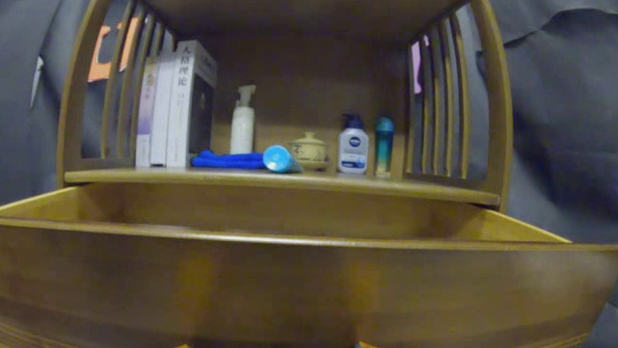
Need the closer of the countertop stand books at (176, 109) and the lotion bottle at (352, 146) to the camera. Answer: The countertop stand books.
Tell which is farther away: the white pump bottle at (243, 120) or the wooden drawer at (272, 292). Answer: The white pump bottle.
Along the viewing direction, how far away is the small ceramic jar at (310, 149)? Answer: 58.6 cm.
Kindly provide the distance between the lotion bottle at (352, 146) and the wooden drawer at (272, 292). Answer: 53.5 cm.
Depth ordering question: the point at (269, 345) in front of the blue cloth at (228, 159) relative to the camera? (Y/N) Answer: Y.
What's the z-distance of the point at (466, 74) from the camera? Answer: 42.0 cm.
At what distance from the camera does the point at (507, 315) appear? Answer: 13.7 cm.
